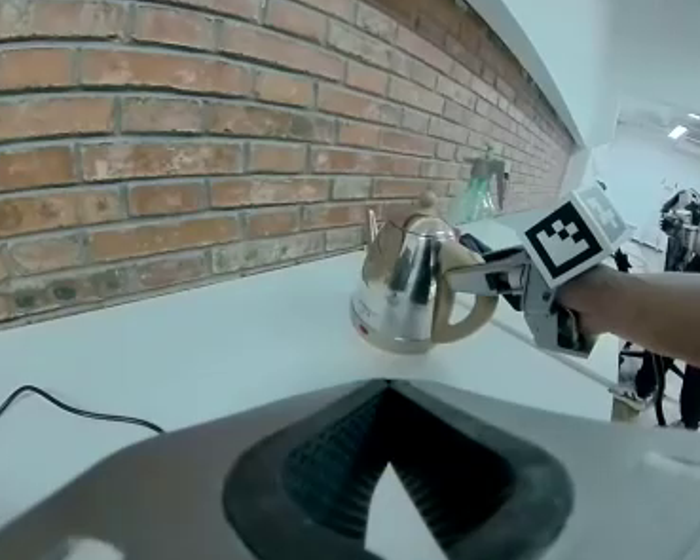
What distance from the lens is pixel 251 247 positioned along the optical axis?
20.61 inches

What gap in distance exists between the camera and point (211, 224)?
45.4 centimetres

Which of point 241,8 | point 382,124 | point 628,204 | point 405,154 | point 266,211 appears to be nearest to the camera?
point 241,8

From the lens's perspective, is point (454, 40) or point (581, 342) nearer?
point (581, 342)

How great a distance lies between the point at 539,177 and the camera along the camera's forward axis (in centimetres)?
169.9

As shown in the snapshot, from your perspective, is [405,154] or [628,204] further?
[628,204]

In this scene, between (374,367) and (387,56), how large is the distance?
2.001ft

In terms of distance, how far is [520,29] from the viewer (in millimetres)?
535

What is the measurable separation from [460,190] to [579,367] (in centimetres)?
74.4

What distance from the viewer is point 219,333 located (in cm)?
40.3

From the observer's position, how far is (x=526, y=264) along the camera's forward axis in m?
0.247

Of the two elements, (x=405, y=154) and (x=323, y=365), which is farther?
(x=405, y=154)

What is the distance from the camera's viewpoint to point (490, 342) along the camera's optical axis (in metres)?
0.456

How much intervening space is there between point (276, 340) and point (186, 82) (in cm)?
38.7

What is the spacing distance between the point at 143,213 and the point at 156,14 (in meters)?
0.275

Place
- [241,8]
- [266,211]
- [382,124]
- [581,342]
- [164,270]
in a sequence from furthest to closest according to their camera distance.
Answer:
[382,124]
[266,211]
[164,270]
[241,8]
[581,342]

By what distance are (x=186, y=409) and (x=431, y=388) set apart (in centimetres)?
30.1

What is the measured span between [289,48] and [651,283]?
579 mm

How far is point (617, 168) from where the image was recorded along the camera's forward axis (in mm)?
4013

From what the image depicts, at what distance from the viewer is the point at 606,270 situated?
0.209m

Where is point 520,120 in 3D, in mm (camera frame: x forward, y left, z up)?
(1085, -812, 753)

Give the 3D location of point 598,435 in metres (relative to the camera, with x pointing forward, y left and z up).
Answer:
(0.051, -0.057, -0.040)

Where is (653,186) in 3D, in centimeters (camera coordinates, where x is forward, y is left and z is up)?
(357.0, -589.0, 161.4)
